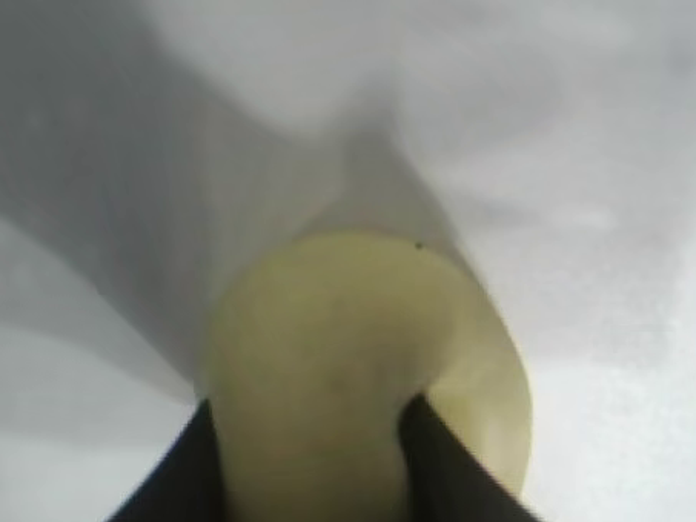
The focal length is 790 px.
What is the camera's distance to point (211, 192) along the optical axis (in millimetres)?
135

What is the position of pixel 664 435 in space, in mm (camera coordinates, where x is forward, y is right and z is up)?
(150, 58, -32)

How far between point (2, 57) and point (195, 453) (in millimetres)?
76

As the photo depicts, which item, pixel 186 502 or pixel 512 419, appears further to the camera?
pixel 512 419

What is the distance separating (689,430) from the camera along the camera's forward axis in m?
0.150

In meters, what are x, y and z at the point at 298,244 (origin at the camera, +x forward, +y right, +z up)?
(0.134, -0.008, 0.003)

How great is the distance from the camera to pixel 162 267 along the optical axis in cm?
14.0

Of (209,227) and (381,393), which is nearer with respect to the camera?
(381,393)

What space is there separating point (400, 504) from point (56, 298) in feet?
0.264

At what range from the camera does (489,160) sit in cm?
13.3

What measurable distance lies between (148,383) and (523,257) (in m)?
0.073

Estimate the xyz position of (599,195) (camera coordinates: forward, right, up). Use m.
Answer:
(0.135, 0.042, 0.011)

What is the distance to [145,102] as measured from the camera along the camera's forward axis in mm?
130

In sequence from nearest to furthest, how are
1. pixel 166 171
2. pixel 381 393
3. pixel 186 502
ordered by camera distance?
pixel 186 502 → pixel 381 393 → pixel 166 171

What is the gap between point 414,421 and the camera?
0.351 feet

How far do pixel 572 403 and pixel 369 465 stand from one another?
0.061 metres

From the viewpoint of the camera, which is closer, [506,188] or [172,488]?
[172,488]

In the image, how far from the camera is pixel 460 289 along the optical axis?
0.134 metres

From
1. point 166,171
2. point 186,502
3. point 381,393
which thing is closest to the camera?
point 186,502

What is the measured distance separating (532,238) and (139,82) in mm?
72

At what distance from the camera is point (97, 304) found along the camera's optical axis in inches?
5.60

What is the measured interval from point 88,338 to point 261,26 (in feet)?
0.214

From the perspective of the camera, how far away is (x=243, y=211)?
0.136 metres
